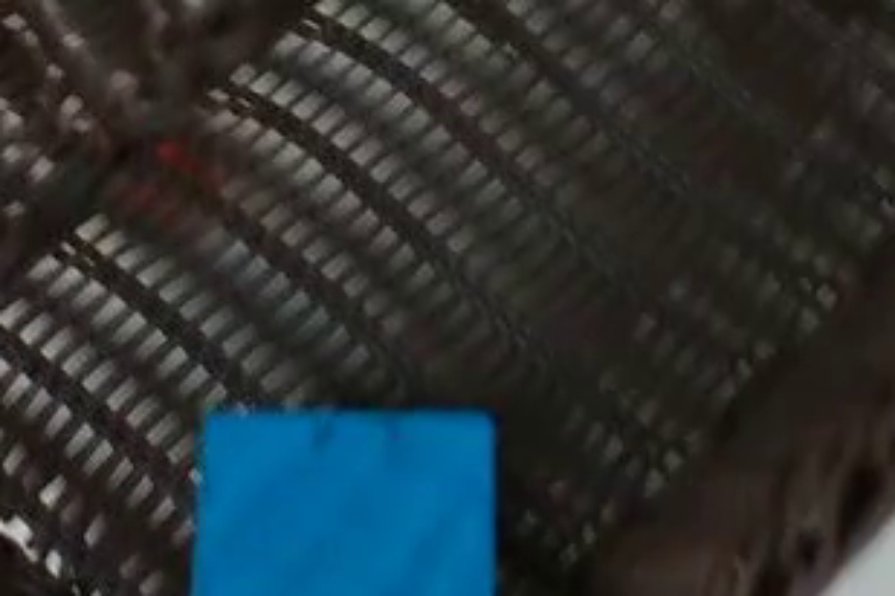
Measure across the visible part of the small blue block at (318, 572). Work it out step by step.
Actual size ≈ 5.3 cm
Edges: (195, 572), (493, 572)
Size in pixels = 493 - 195 = 298 px
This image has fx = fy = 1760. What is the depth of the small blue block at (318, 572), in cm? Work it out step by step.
Distance from the camera = focal length * actual size / size in pixels = 1760 * 5.3 / 298 = 31.3 cm
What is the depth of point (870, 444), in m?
0.30
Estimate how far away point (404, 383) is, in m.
0.41
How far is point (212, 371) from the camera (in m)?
0.40
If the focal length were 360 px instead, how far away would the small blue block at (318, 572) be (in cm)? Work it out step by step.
Distance from the camera = focal length * actual size / size in pixels = 360 * 5.3 / 298 = 6.4 cm
